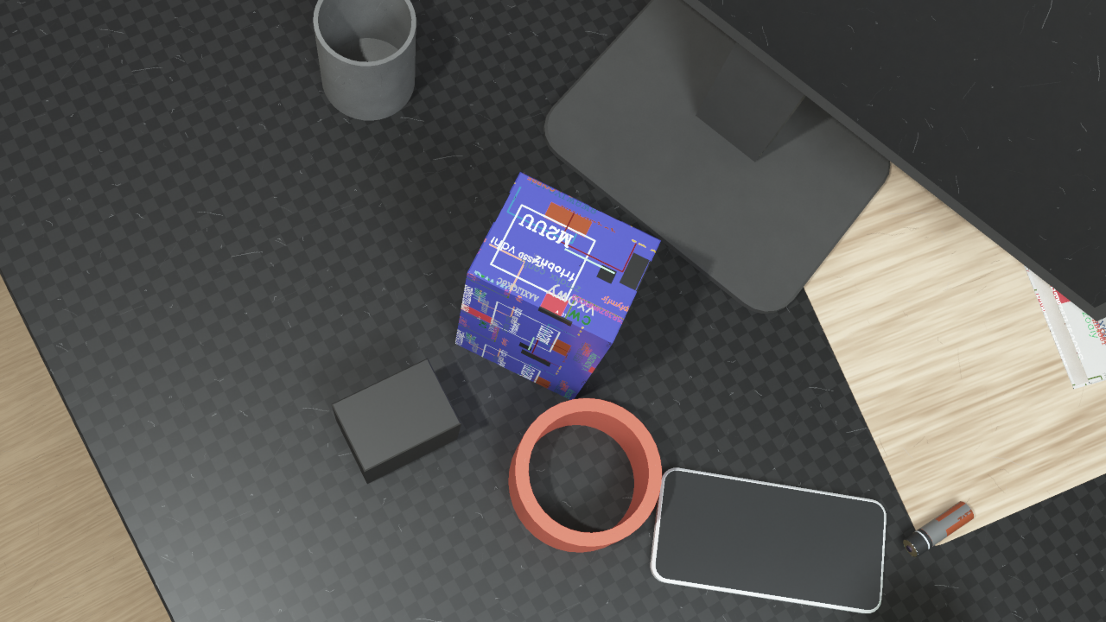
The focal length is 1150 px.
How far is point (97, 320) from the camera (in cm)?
75.0
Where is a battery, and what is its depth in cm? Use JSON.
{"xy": [938, 529], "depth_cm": 76.6}
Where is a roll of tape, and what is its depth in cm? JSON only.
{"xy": [627, 441], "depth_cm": 74.8}
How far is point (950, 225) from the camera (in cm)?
84.6
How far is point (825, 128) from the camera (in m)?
0.84
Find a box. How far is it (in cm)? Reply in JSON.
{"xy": [397, 420], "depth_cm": 69.9}
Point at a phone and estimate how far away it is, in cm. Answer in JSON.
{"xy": [769, 541], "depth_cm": 75.6}
